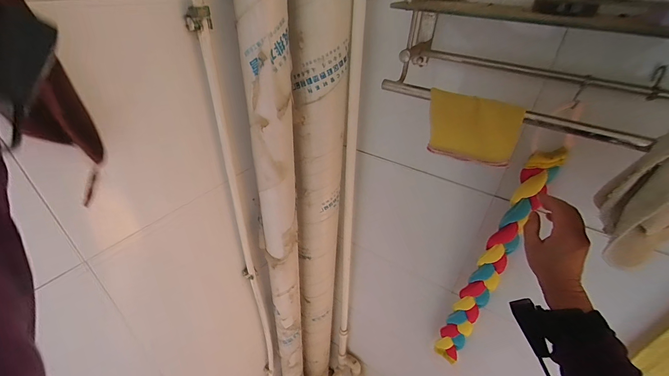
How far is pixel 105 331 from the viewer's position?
0.723 m

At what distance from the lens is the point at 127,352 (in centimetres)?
75.4

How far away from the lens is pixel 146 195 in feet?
1.605

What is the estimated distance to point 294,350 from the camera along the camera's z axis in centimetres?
94.8

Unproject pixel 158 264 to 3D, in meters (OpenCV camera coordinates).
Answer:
(-0.514, 0.222, 0.869)

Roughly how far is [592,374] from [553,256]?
14.2 centimetres

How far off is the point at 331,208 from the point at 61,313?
62.3 centimetres

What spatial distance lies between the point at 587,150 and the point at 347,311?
85.4cm

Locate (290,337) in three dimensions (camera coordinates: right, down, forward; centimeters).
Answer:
(-13.0, 45.0, 89.5)

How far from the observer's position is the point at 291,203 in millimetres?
622

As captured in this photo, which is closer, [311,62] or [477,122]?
[477,122]

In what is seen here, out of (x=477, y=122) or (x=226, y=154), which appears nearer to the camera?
(x=477, y=122)

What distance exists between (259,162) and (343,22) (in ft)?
0.902

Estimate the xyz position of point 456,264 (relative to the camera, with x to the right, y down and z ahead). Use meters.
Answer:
(0.294, 0.185, 0.718)

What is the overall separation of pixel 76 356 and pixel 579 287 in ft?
3.127

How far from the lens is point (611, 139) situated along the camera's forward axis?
0.349m

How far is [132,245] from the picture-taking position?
2.743ft

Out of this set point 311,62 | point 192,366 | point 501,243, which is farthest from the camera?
point 192,366

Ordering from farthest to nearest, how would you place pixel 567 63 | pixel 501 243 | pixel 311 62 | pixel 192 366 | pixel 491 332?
pixel 192 366 → pixel 491 332 → pixel 501 243 → pixel 311 62 → pixel 567 63

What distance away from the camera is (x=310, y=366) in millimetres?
1164

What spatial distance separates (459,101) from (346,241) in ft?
1.593

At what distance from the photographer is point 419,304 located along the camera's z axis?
0.861 metres

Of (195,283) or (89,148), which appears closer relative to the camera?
(89,148)
